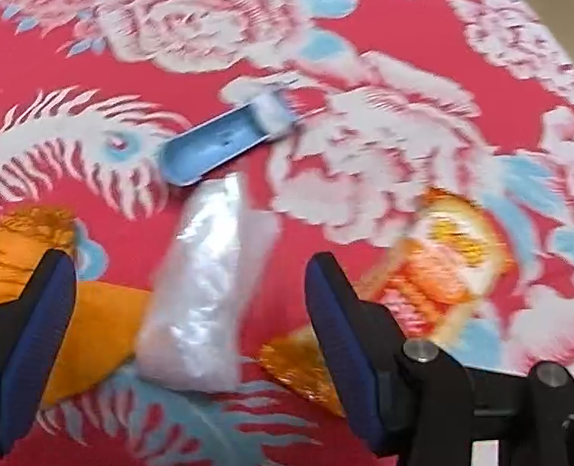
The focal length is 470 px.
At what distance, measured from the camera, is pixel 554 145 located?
9.34 inches

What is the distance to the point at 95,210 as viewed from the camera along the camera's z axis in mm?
169

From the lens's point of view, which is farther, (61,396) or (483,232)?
(483,232)

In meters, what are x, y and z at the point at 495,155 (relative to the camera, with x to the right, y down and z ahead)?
(0.109, -0.034, 0.223)

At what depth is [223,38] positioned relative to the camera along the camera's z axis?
0.224 m

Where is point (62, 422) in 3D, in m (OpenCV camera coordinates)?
(-0.069, 0.066, 0.134)

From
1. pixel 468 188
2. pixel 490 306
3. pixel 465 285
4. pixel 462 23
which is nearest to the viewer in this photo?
pixel 465 285

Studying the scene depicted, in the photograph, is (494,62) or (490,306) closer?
(490,306)

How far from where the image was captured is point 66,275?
110 millimetres

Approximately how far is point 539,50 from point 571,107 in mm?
53

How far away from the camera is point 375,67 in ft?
0.771

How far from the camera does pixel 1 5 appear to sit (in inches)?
8.19

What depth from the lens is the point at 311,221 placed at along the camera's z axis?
186mm

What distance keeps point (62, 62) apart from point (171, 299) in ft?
0.467

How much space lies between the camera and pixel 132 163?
0.595ft

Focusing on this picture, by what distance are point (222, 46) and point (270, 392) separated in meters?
0.165

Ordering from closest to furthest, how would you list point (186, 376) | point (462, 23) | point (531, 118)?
point (186, 376) → point (531, 118) → point (462, 23)

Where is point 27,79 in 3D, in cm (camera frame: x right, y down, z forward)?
(-12.3, -7.1, 19.0)

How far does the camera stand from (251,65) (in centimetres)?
21.9

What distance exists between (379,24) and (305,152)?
4.41 inches

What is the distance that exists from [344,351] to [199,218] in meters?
0.069

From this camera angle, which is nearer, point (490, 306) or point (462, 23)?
point (490, 306)

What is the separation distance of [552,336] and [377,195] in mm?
105
